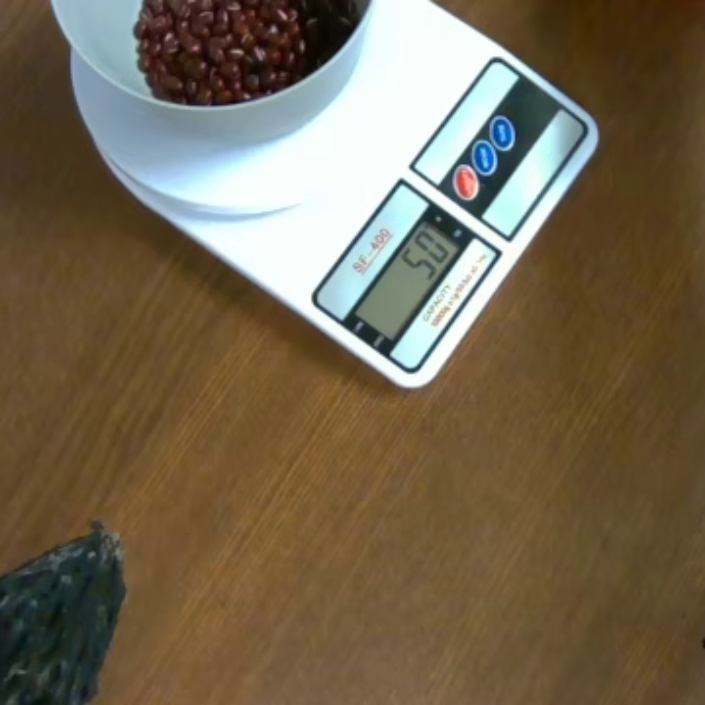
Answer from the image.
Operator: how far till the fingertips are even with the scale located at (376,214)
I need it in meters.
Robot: 0.207 m
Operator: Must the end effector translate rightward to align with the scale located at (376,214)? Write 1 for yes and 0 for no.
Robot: 0
